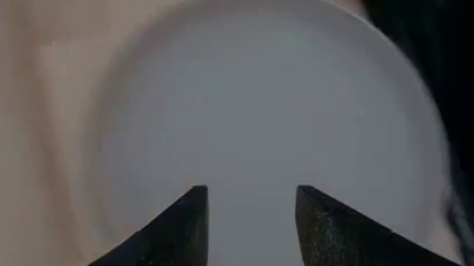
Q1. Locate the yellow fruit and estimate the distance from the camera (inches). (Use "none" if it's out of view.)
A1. none

